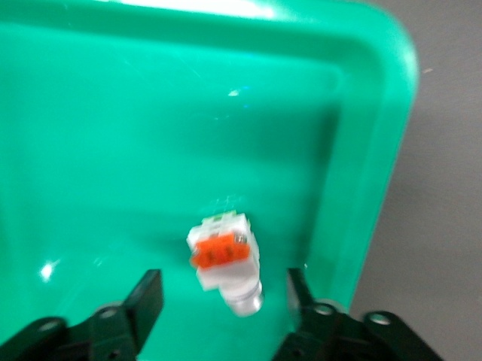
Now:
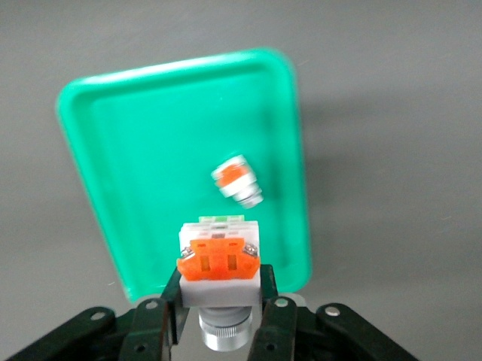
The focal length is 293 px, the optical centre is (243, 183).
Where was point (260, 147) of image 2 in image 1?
[290, 208]
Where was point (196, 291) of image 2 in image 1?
moved
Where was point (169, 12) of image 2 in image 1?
out of view
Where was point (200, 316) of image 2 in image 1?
moved
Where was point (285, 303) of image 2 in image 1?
on the gripper
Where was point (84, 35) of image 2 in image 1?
out of view
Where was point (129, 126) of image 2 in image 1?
[44, 100]
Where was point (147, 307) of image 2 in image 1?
on the gripper
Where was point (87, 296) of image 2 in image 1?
out of view
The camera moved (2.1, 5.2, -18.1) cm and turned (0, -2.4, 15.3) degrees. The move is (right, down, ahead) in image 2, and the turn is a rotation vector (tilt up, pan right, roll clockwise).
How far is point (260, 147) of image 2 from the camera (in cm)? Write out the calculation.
Same point in image 1: (290, 208)
Lens distortion: small
With the camera's turn undone = (290, 208) rotated by (0, 2.4, -15.3) degrees = (308, 193)
Disparity in x = 308 − 260 = 48 px
Pixels from centre = 308 − 243 = 65 px
Depth = (focal length × move right − pixels from centre × move ahead) ÷ disparity = (293 × 2.1 − 65 × (-18.1)) ÷ 48 = (615.3 − (-1176.5)) ÷ 48 = 1791.8 ÷ 48 = 37.3 cm
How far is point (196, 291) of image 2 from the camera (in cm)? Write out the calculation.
Same point in image 1: it moved, so can't triangulate
Depth ≈ 13.4 cm
